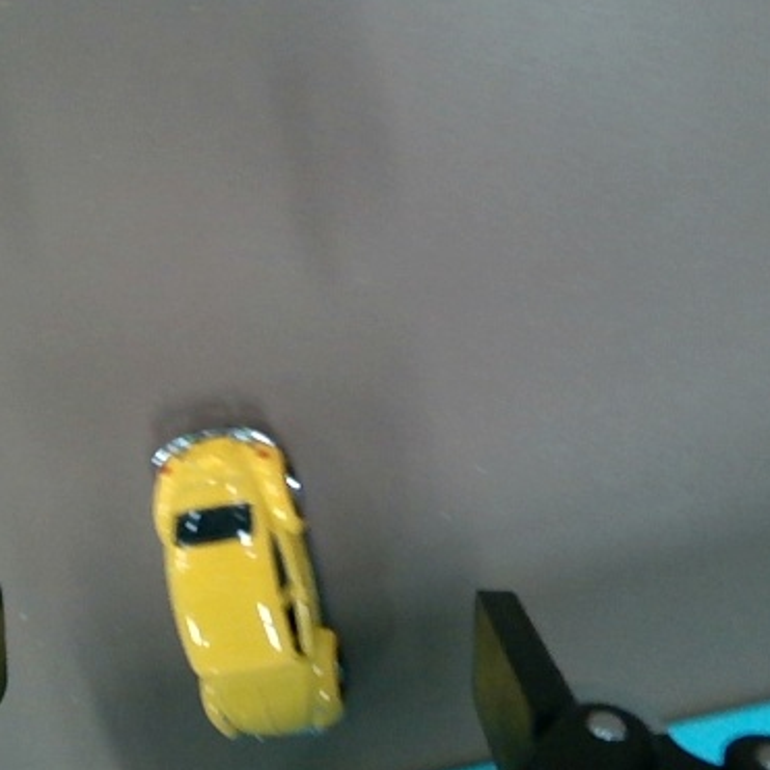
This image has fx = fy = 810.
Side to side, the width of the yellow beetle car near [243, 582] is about 47mm.
